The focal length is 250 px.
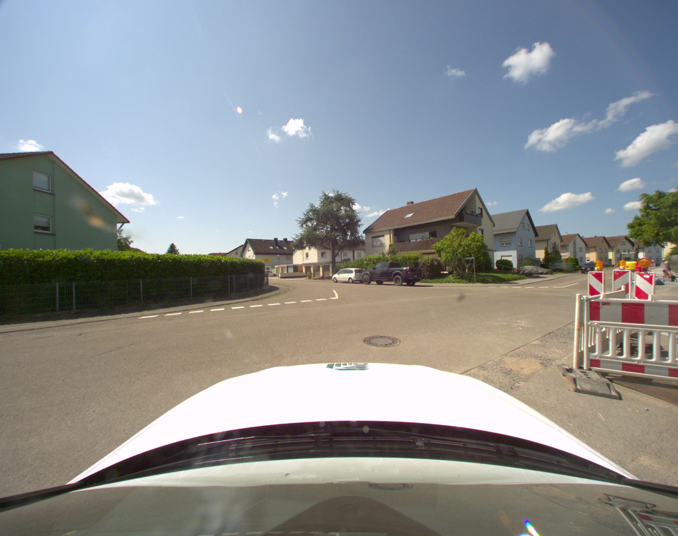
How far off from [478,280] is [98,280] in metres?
24.1

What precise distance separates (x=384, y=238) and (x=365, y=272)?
12.4 meters

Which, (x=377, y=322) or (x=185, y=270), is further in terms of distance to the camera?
(x=185, y=270)

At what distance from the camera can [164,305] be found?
39.6ft

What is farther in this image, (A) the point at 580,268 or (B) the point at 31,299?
(A) the point at 580,268

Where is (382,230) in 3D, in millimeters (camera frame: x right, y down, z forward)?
(6070, -5103, 35067)

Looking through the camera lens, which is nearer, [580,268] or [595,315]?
[595,315]

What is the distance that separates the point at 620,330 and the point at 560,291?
8.98 m

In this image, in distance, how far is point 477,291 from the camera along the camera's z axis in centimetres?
1381

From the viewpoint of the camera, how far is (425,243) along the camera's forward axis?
29.0m

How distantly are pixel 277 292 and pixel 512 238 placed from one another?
129 ft

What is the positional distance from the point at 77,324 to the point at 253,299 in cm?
702

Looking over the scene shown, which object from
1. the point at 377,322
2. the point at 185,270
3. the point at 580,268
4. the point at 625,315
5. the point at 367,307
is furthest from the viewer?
the point at 580,268

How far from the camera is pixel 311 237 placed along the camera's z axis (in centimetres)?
3591

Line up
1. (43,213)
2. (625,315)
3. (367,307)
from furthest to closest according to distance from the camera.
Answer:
(43,213) → (367,307) → (625,315)

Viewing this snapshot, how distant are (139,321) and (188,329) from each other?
3.24m

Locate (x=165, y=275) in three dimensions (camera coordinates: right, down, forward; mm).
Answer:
(-8603, 376, 12817)

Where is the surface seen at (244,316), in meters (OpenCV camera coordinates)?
(-3.04, 1.54, 8.28)

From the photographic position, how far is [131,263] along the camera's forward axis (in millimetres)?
11614

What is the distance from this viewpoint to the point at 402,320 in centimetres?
680

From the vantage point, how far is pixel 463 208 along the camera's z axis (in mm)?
31090

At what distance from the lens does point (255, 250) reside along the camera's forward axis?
6952 cm

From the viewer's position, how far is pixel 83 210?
19.7 meters
